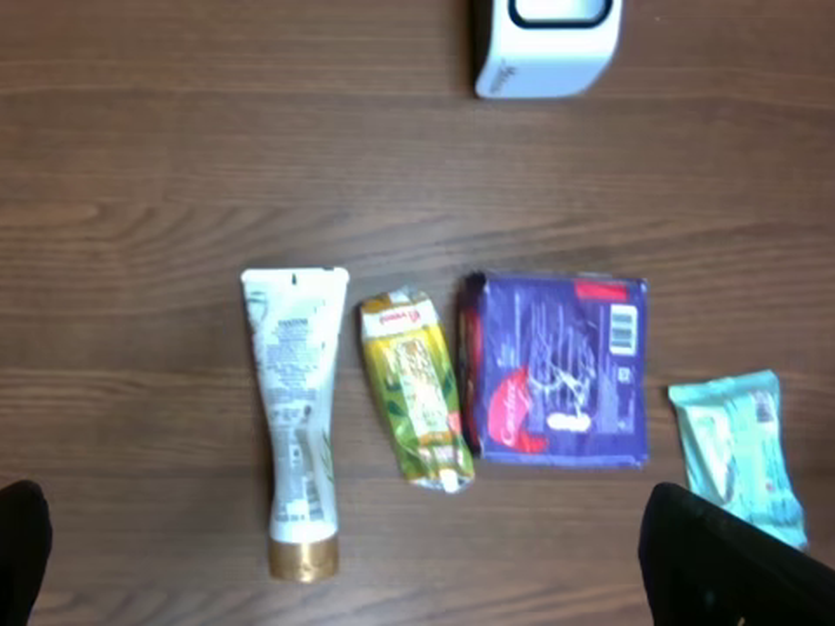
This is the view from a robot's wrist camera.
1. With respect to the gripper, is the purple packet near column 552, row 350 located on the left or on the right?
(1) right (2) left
1
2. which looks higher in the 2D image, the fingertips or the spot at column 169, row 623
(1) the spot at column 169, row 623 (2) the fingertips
2
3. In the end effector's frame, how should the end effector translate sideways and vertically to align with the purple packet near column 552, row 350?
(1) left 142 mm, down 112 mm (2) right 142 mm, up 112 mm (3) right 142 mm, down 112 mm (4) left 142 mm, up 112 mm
3
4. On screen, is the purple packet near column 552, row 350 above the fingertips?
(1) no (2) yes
2
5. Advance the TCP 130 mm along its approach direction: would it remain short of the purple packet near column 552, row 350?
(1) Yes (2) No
1
